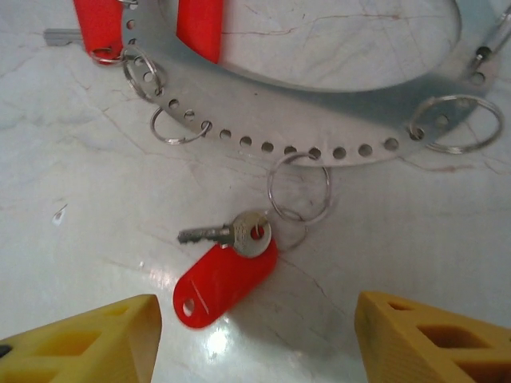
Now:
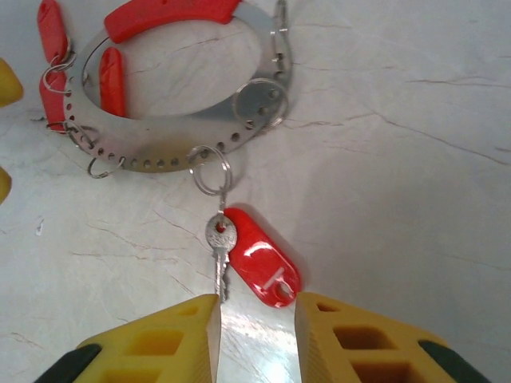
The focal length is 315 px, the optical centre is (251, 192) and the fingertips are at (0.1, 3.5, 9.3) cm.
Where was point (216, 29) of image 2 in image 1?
[399, 1]
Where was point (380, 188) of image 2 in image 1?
out of view
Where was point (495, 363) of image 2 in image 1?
out of view
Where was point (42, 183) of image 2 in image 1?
[71, 155]
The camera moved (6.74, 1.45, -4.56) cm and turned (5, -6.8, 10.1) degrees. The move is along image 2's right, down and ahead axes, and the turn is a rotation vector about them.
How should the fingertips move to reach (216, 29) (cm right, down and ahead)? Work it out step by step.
Match in image 1: (399, 1)
Lens distortion: small
Without the rotation = (399, 1) rotated by (-5, 6.8, -10.1) degrees = (403, 1)
Disparity in x = 403 - 216 = 187 px
Pixels from centre = 403 - 251 = 152 px
Depth = (focal length × move right - pixels from centre × move ahead) / disparity = (315 × 6.74 - 152 × (-4.56)) / 187 = (2123.1 - (-693.12)) / 187 = 2816.22 / 187 = 15.1 cm
Right of the camera = (x - centre x) × depth / focal length = (216 - 251) × 15.1 / 315 = -1.7 cm
Down from the camera = (y - centre y) × depth / focal length = (29 - 192) × 15.1 / 315 = -7.8 cm
From the fingertips = (right, down, depth) - fingertips = (-1.7, -7.8, 15.1) - (0.1, 3.5, 9.3) = (-1.8, -11.3, 5.8) cm
Between the fingers? no
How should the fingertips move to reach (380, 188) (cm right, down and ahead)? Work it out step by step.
Match in image 1: out of view, so can't triangulate
Depth ≈ 11.5 cm
Right of the camera = (x - centre x) × depth / focal length = (380 - 251) × 11.5 / 315 = 4.7 cm
Down from the camera = (y - centre y) × depth / focal length = (188 - 192) × 11.5 / 315 = -0.1 cm
From the fingertips = (right, down, depth) - fingertips = (4.7, -0.1, 11.5) - (0.1, 3.5, 9.3) = (4.6, -3.6, 2.2) cm
Between the fingers? no
